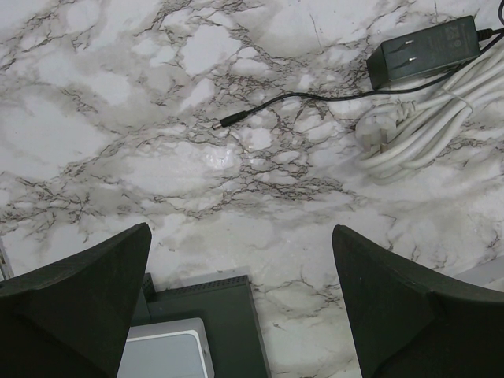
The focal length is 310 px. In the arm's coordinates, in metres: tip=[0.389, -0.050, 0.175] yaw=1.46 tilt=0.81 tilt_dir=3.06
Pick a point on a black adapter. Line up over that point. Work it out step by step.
Black adapter: at (429, 51)
Spot straight below the gripper: (253, 201)
Error right in the image ≈ 0.142 m
Error up in the image ≈ 0.123 m
Image right, in the arm's axes = (cos(yaw), sin(yaw)) = (cos(1.46), sin(1.46)) = (0.111, 0.994)
Image up, in the arm's axes = (-sin(yaw), cos(yaw)) = (-0.994, 0.111)
Move = error right × image right + error up × image up = 0.142 × (0.111, 0.994) + 0.123 × (-0.994, 0.111) = (-0.106, 0.155) m
Target = tip + move = (0.389, -0.050) + (-0.106, 0.155) = (0.283, 0.105) m
Distance to move = √((-0.106)² + 0.155²) = 0.188 m
Already lined up (within 0.02 m)? 0.188 ≥ 0.02, so no
